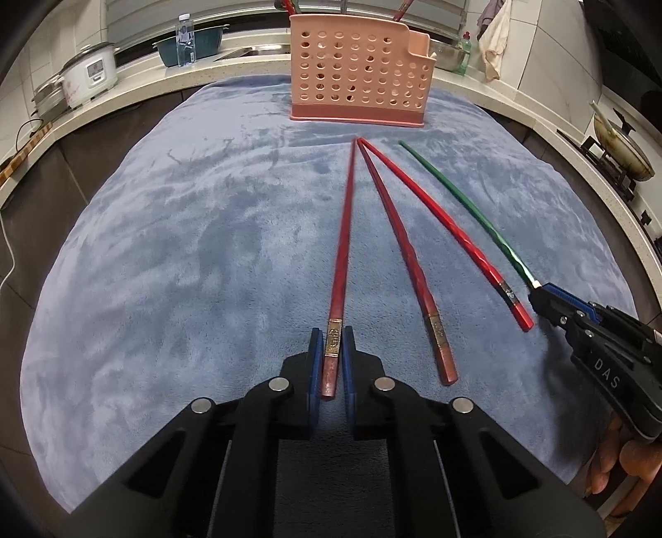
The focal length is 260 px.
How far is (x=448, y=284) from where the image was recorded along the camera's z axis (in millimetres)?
147

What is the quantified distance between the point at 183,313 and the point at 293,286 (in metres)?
0.065

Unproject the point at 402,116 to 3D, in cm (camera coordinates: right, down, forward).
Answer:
(9.4, -20.2, 28.7)

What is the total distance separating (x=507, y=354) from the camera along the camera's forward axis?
0.120 meters

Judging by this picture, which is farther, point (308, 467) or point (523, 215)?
point (523, 215)

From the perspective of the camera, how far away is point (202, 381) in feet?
0.340

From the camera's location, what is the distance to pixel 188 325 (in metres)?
0.119

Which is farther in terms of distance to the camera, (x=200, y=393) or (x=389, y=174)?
(x=389, y=174)

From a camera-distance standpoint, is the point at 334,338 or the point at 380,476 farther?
the point at 334,338

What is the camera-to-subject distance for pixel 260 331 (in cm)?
12.2

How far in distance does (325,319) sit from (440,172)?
191mm

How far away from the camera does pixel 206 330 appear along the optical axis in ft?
0.390

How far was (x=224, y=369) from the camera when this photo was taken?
10.9 cm

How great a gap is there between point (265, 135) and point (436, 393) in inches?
10.95

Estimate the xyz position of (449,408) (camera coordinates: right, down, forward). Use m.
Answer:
(0.037, 0.044, 0.065)

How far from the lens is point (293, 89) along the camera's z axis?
25.4 centimetres

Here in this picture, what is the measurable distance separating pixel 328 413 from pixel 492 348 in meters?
0.099

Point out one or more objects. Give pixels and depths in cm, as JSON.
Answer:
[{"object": "dark red chopstick", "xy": [341, 257], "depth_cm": 15.3}]
